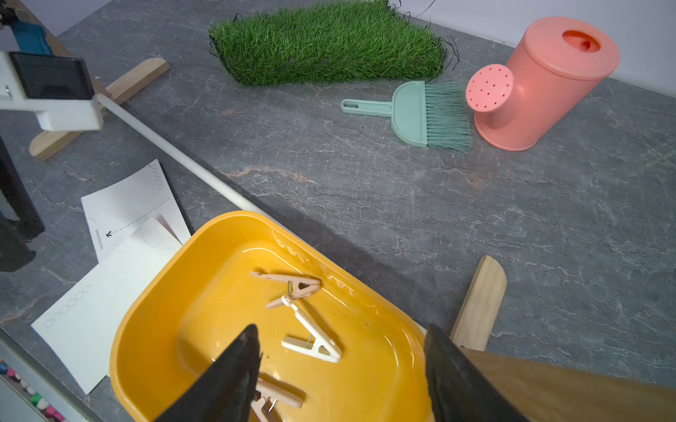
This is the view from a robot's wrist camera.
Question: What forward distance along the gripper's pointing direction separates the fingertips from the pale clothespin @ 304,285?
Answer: 13.5 cm

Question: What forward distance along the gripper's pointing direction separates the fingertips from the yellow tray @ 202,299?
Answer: 12.4 cm

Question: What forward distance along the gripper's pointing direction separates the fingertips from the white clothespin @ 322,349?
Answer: 8.9 cm

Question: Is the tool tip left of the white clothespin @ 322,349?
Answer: no

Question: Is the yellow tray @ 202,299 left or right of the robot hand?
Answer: left

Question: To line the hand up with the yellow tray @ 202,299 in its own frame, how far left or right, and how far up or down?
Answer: left by 15.1 cm; down by 11.3 cm

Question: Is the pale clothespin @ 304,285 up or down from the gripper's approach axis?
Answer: down

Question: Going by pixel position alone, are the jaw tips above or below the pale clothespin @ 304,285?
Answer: below

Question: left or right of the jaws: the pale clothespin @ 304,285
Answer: left

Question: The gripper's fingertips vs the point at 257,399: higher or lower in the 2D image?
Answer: higher

